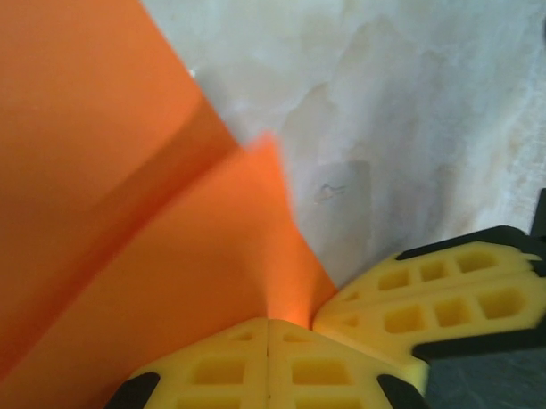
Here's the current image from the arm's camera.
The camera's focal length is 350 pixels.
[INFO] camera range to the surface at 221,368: 2.8 in.
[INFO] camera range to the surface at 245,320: 3.5 in.
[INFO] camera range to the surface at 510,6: 6.6 in.
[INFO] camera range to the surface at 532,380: 2.7 in.
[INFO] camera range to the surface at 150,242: 2.7 in.
